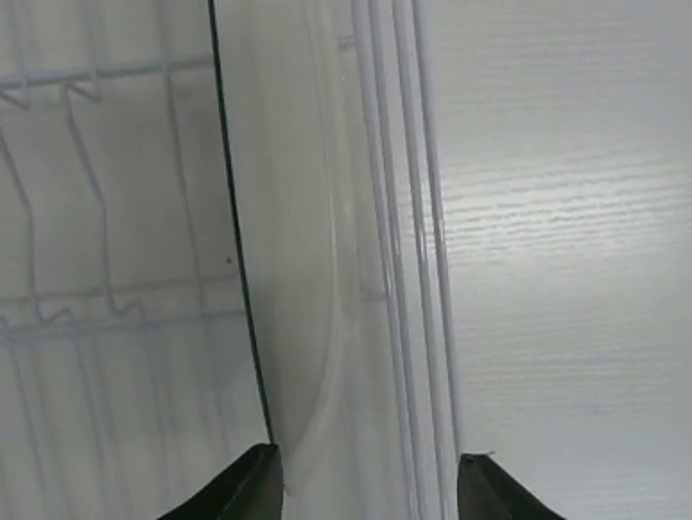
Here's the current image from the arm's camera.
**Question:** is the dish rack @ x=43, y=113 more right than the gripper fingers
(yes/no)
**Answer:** no

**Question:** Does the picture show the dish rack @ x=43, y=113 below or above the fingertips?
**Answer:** above

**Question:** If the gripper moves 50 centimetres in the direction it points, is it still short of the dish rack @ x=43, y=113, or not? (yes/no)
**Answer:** no

